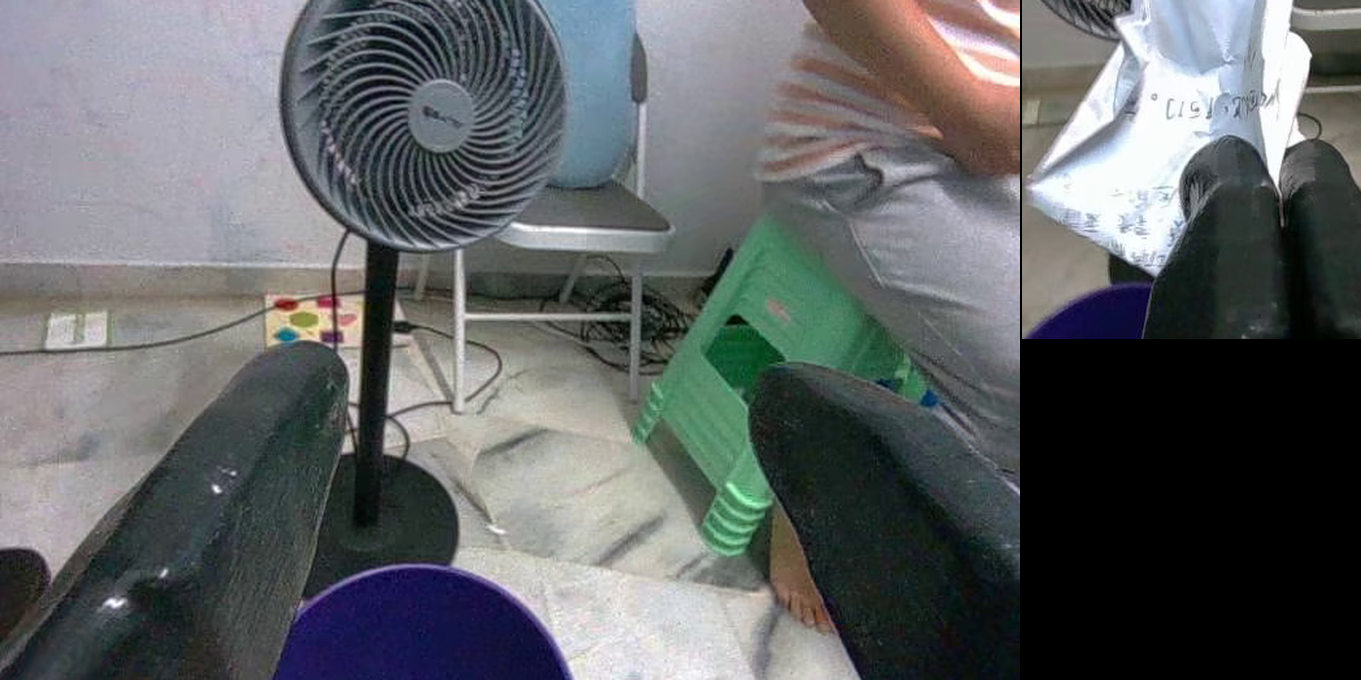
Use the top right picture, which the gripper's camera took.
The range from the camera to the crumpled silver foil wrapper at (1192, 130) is 13 centimetres.
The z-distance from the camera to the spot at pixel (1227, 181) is 7 centimetres.
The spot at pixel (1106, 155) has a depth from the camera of 13 centimetres.
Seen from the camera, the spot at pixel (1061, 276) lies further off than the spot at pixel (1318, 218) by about 99 centimetres.
